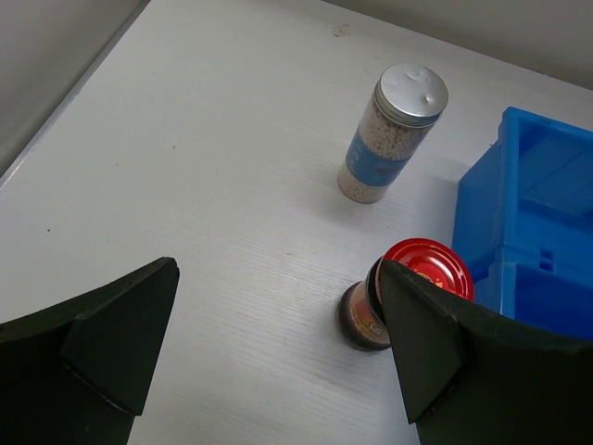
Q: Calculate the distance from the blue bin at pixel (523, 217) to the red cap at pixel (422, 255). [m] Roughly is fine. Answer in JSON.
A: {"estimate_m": 0.26}
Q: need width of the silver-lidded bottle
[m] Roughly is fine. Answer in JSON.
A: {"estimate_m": 0.05}
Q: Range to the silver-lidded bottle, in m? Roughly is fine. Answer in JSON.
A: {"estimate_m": 0.28}
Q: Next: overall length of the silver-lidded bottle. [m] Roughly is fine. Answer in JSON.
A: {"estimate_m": 0.15}
